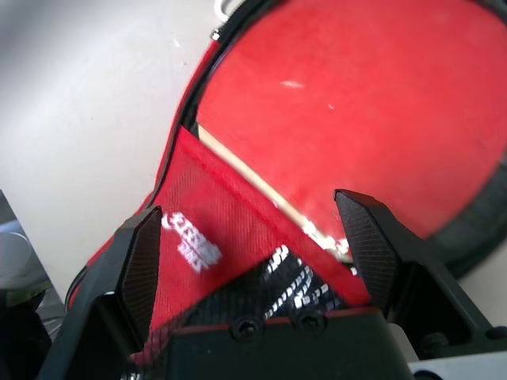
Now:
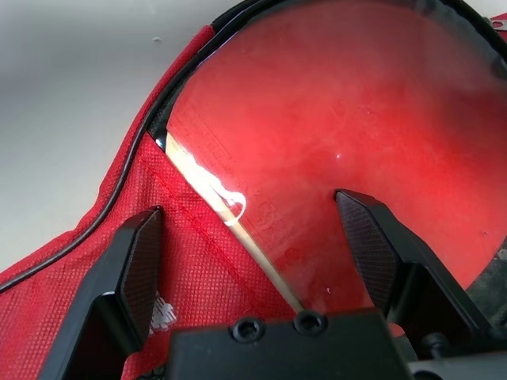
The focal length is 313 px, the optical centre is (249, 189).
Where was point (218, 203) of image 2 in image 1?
[262, 187]
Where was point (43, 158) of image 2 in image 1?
[139, 182]
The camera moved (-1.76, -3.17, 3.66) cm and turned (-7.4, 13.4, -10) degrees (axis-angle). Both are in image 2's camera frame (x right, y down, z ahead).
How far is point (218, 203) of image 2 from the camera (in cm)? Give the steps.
Match in image 1: (262, 187)
Lens distortion: small
Without the rotation = (262, 187) rotated by (7.4, -13.4, 10) degrees = (192, 142)
Shift in y = 142 − 203 = -61 px
Pixels from centre = 142 − 189 = -47 px
Depth = (focal length × move down − pixels from centre × move ahead) / shift = (313 × (-3.17) − (-47) × 3.66) / (-61) = (-992.21 − (-172.02)) / (-61) = -820.19 / (-61) = 13.4 cm
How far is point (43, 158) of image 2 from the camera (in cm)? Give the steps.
Match in image 1: (139, 182)
Lens distortion: small
Without the rotation = (139, 182) rotated by (7.4, -13.4, 10) degrees = (52, 109)
Shift in y = 109 − 158 = -49 px
Pixels from centre = 109 − 189 = -80 px
Depth = (focal length × move down − pixels from centre × move ahead) / shift = (313 × (-3.17) − (-80) × 3.66) / (-49) = (-992.21 − (-292.8)) / (-49) = -699.41 / (-49) = 14.3 cm
